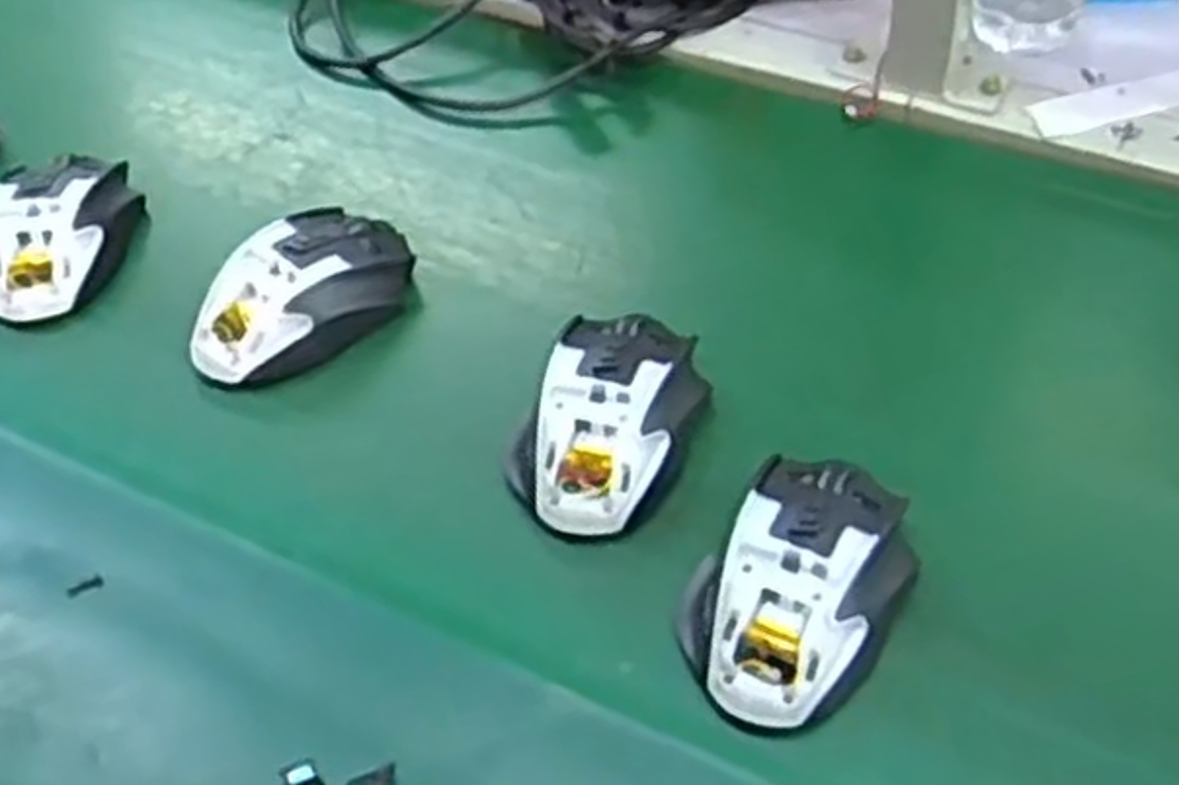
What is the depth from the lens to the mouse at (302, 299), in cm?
64.7
